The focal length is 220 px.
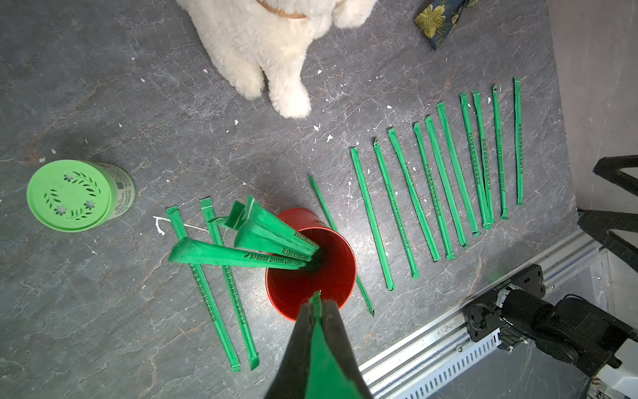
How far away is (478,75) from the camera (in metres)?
0.398

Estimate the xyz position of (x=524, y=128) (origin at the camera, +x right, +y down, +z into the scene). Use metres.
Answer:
(0.403, -0.113, 0.436)

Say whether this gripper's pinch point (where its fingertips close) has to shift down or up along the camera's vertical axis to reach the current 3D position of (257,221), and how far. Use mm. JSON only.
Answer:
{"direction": "up", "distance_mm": 33}

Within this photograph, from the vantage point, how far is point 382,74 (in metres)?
0.349

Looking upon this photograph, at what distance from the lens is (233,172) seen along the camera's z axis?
11.92 inches

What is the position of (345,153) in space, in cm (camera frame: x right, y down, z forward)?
(4.1, -5.4, 34.2)

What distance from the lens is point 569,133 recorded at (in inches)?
18.88

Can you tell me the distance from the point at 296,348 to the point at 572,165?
72.9 cm

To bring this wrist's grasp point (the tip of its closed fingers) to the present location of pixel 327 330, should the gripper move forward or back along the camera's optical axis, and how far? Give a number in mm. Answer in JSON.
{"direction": "back", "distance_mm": 20}

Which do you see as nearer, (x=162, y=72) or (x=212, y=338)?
(x=162, y=72)

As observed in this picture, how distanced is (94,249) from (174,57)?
0.240 m

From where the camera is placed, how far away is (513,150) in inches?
17.01

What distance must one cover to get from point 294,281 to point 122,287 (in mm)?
215

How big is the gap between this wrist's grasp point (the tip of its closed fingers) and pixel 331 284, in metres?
0.180

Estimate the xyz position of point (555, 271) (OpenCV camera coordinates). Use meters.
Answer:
(0.516, 0.164, 0.485)

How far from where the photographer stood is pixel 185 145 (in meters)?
0.286

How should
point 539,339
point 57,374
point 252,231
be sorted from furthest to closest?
point 539,339 → point 57,374 → point 252,231

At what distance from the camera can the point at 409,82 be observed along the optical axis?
0.362m

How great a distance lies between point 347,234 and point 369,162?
0.367 ft

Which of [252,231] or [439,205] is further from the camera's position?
[439,205]

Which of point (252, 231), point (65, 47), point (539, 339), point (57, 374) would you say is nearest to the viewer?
point (252, 231)

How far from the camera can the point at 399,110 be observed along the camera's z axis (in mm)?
361

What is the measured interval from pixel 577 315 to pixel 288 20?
536mm

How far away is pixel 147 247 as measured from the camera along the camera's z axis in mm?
283

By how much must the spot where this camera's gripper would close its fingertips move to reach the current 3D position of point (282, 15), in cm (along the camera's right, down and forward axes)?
(-3.1, -19.4, 10.0)

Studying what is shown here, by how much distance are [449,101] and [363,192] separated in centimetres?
21.5
